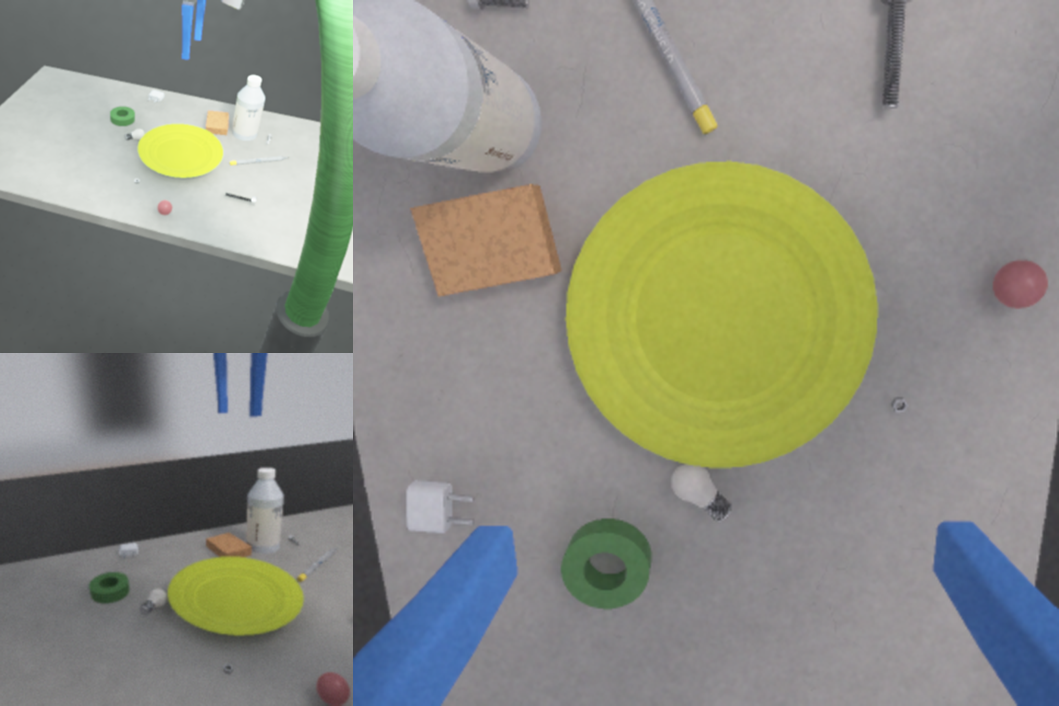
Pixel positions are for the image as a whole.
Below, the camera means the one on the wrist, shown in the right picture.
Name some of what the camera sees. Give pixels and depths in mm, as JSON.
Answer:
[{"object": "box", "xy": [488, 239], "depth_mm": 343}, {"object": "plate", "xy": [721, 314], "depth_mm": 371}, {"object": "bottle", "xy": [409, 83], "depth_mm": 220}, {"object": "pen", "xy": [675, 65], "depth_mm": 327}, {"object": "bulb", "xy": [700, 491], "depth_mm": 380}, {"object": "ball", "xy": [1019, 283], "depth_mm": 340}]

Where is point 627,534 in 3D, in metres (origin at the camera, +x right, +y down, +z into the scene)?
(-0.057, 0.133, 0.402)

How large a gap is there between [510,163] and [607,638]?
363 millimetres

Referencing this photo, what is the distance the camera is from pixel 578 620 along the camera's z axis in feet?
1.434

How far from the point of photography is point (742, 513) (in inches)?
16.28

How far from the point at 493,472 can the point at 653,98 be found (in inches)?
11.13

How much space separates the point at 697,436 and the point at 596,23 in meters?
0.269

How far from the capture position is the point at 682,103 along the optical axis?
342 millimetres

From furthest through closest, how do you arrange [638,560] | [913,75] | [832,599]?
[832,599]
[638,560]
[913,75]

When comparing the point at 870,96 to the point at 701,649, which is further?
the point at 701,649

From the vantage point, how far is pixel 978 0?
0.327 m

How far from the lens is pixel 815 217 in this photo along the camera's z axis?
0.343 m

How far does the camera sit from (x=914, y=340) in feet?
1.246

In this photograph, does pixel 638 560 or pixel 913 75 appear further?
pixel 638 560

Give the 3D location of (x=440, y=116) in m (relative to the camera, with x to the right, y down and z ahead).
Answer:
(-0.113, -0.101, 0.236)

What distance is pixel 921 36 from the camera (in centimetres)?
33.2

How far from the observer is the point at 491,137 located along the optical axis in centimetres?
28.2

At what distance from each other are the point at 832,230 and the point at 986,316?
5.08 inches
